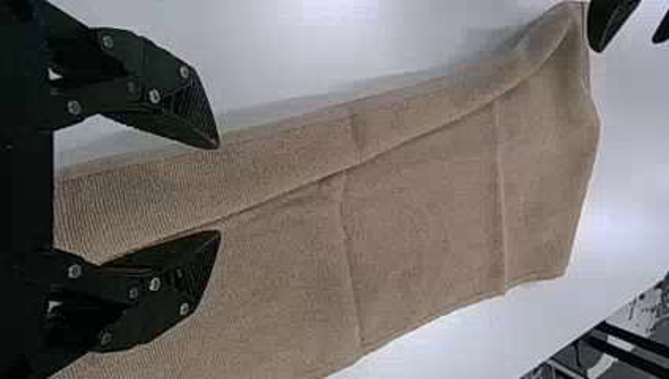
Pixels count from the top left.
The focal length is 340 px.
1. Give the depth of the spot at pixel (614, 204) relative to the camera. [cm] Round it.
Around 49 centimetres.
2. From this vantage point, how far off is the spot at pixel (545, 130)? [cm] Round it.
Approximately 41 centimetres.
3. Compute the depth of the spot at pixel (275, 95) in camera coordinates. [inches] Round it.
10 inches.
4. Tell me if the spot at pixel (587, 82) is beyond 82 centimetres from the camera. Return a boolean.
False
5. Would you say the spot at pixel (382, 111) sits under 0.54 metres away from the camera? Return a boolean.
True
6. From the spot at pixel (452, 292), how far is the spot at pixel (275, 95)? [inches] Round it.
~11 inches
